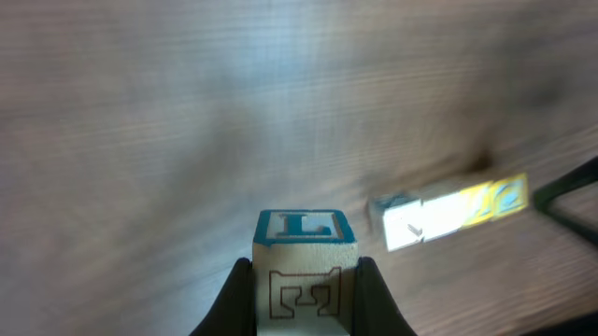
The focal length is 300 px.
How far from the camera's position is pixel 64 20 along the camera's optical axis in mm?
179

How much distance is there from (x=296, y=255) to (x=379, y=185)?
16.9cm

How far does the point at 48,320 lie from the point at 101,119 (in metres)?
0.15

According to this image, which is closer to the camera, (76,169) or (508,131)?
(76,169)

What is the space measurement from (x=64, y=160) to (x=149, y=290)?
0.351 feet

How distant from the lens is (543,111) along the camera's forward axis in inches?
10.09

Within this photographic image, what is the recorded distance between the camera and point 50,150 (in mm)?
191

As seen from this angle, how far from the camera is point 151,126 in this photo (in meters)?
0.20

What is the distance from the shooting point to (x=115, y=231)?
0.680 feet

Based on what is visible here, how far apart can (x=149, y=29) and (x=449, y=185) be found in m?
0.24

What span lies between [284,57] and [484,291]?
275 millimetres

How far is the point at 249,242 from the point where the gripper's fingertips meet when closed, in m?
0.14

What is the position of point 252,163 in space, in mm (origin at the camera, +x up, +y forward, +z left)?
(3, 217, 34)

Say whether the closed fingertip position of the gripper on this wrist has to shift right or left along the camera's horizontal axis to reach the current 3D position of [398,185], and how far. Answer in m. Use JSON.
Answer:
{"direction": "right", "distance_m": 0.080}

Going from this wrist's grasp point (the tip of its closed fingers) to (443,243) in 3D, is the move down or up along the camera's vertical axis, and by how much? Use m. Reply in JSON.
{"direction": "down", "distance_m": 0.031}

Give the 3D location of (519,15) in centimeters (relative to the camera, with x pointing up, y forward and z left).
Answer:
(12.0, 23.5, -17.2)

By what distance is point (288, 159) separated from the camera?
0.22 m

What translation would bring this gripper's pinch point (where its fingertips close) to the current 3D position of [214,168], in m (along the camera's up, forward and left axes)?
(0.034, 0.117, 0.059)

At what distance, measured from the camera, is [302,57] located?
21.0 centimetres

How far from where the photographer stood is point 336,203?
0.771 ft

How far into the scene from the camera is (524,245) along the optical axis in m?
0.28

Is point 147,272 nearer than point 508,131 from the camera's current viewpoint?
Yes

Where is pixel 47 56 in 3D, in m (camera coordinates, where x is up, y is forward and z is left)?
(0.068, 0.181, 0.152)

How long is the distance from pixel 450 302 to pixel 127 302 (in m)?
0.27

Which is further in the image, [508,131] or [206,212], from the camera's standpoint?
[508,131]
